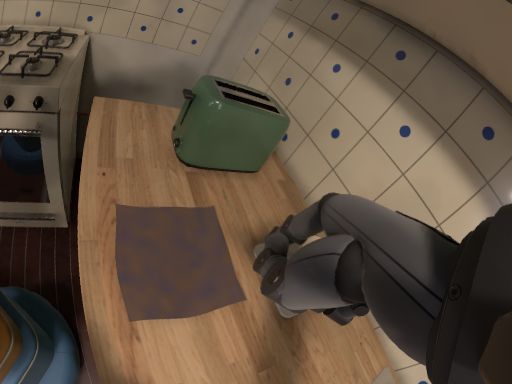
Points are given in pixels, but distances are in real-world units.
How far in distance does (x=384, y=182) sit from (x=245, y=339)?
474 millimetres

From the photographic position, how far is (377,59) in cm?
53.1

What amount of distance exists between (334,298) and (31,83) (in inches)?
35.74

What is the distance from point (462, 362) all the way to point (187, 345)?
379 millimetres

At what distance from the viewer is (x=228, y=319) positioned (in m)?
0.38

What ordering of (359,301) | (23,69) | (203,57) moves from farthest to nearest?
1. (203,57)
2. (23,69)
3. (359,301)

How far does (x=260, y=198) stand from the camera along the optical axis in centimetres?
63.8

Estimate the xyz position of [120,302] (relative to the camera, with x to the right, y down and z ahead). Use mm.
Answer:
(-207, 169, 299)

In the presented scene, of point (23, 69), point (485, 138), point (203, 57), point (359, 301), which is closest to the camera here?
point (359, 301)

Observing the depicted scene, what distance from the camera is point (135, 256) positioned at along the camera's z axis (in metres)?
0.36

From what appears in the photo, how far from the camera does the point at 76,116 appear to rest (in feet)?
3.58

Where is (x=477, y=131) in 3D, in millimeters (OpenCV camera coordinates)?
(476, -130, 346)

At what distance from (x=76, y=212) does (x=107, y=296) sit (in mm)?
1203

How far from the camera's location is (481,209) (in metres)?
0.34

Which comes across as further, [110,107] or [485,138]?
[110,107]

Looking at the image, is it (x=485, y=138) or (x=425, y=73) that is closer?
(x=485, y=138)

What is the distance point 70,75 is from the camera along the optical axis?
644 millimetres

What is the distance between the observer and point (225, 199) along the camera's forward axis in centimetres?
56.7

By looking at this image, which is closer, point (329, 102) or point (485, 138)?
point (485, 138)

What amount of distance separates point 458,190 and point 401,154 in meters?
0.17

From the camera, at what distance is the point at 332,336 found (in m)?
0.45

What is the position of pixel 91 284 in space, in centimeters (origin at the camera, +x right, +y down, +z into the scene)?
(-25.3, 14.2, 28.9)

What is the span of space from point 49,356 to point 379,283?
105.1 centimetres
